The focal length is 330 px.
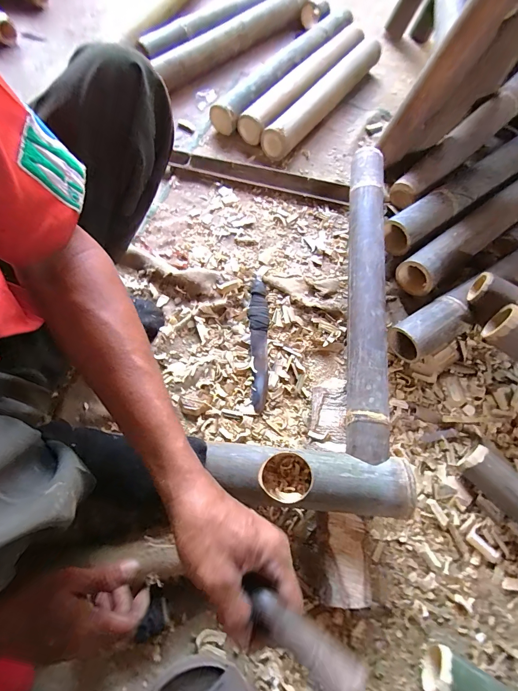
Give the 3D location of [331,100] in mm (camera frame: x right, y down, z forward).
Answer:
(203, -683, 930)

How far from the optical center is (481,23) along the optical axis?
54.4cm

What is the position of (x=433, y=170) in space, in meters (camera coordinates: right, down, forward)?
(0.398, -0.399, 0.762)

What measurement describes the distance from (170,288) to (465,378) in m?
0.603

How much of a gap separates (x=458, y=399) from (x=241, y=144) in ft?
2.504

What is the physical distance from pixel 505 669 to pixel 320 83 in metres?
1.294

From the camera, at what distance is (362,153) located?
26.99 inches

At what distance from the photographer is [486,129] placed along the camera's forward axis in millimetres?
781

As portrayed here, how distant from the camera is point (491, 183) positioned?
0.747m

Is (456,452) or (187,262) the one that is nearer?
(456,452)

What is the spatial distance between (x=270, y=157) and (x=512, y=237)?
0.585 metres

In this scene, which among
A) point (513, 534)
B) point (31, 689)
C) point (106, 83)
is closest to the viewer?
point (106, 83)

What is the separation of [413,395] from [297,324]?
0.256m

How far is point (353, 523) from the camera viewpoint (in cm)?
50.5

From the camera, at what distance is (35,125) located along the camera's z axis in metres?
0.245

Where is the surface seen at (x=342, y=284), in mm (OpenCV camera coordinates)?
(177, -130, 707)

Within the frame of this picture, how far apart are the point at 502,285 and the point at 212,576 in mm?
613

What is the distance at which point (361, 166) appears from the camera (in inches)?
26.64

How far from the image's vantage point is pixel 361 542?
49.5 centimetres

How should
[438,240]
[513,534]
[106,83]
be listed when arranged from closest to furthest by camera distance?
[106,83], [513,534], [438,240]

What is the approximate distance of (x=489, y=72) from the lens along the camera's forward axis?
2.157 ft

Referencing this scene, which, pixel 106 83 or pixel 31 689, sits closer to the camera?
pixel 106 83

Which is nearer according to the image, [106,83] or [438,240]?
[106,83]
